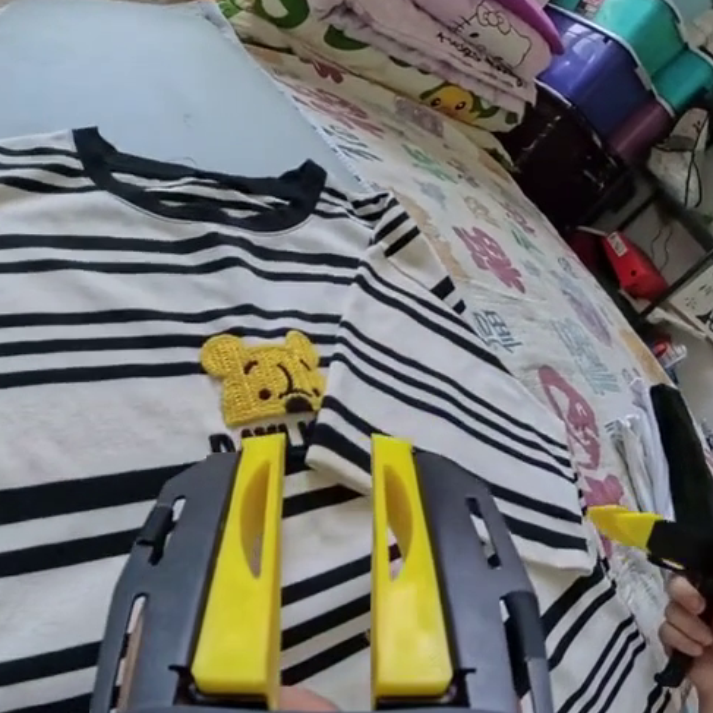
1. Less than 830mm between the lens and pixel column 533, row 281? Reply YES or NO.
YES.
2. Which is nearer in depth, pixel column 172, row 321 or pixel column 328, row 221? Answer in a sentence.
Comparing pixel column 172, row 321 and pixel column 328, row 221, the smaller distance from the camera belongs to pixel column 172, row 321.
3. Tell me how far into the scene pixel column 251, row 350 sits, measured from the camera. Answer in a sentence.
From the viewpoint of this photo, pixel column 251, row 350 is 211mm away.
